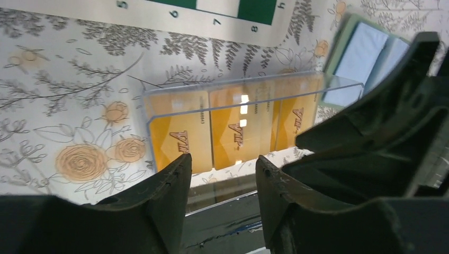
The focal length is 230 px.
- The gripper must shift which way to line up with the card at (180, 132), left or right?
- Left.
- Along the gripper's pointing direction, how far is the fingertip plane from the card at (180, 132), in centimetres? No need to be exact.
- 5 centimetres.
